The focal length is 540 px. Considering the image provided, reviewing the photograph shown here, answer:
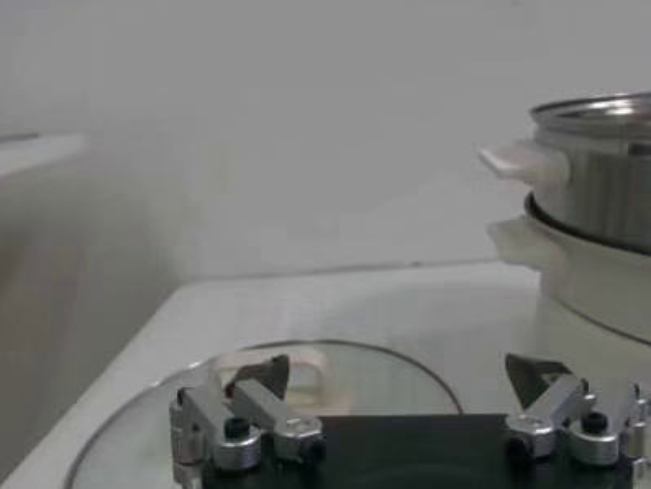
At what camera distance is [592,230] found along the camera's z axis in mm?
315

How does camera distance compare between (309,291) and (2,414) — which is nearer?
(309,291)

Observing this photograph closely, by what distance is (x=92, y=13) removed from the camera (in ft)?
2.152

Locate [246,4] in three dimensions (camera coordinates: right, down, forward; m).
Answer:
(-0.091, -0.282, 0.639)

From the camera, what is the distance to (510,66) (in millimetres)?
635

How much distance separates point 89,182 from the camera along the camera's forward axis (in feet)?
2.374

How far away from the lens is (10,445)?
2.830 feet

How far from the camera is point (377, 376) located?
1.513 ft

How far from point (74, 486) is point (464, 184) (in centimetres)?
52.3

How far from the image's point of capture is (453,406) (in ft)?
1.339

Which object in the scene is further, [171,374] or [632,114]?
[171,374]

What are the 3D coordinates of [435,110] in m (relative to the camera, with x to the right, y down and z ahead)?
(0.138, -0.166, 0.660)

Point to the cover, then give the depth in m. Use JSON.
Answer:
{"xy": [135, 442], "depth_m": 0.422}

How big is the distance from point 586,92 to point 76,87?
2.068 ft

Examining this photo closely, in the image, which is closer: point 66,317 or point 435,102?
point 435,102

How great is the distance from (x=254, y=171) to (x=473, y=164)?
0.919 feet

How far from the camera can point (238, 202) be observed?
2.354 ft

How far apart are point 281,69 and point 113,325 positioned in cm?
42.7
